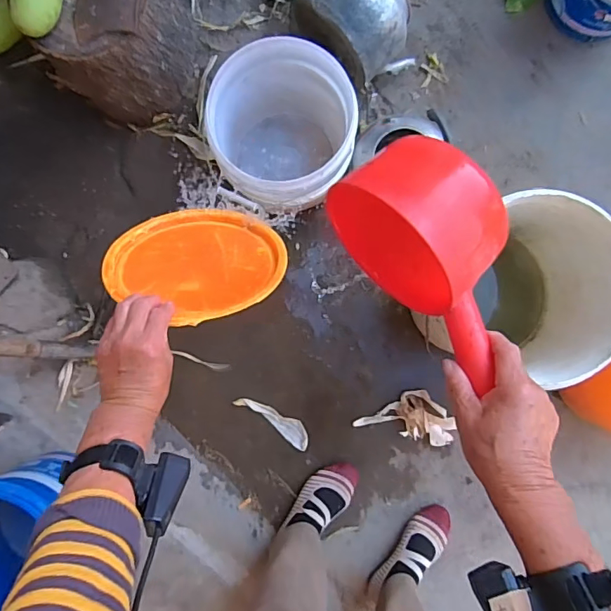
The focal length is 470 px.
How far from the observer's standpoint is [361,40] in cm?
89.3

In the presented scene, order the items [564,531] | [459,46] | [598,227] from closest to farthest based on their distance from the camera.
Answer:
[564,531]
[598,227]
[459,46]

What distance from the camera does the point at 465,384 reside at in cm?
44.1

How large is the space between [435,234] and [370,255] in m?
0.16

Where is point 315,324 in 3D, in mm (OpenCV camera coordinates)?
(23, 39, 1083)

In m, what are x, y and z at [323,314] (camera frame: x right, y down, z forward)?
(0.041, 0.017, 1.086)

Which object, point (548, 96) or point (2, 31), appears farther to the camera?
point (548, 96)

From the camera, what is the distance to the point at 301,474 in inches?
42.54

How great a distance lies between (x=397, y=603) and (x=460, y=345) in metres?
0.68

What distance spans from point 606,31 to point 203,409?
127.7cm

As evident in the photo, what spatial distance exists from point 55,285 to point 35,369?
18.5 cm

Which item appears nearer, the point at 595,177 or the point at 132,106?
the point at 132,106

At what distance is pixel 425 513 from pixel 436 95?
3.175 feet

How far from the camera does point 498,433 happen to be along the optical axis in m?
0.40

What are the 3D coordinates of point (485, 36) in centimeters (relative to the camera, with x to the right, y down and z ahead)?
(43.1, -64.7, 110.0)

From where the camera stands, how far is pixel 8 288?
999 millimetres

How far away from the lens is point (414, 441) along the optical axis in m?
1.09

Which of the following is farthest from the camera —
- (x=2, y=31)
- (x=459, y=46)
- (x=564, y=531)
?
(x=459, y=46)

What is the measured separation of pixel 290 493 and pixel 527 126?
1.01 metres

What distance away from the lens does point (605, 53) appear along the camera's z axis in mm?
1118

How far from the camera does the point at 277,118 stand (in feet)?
3.36

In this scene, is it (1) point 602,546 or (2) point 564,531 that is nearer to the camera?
(2) point 564,531

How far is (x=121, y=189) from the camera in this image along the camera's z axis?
1120 millimetres
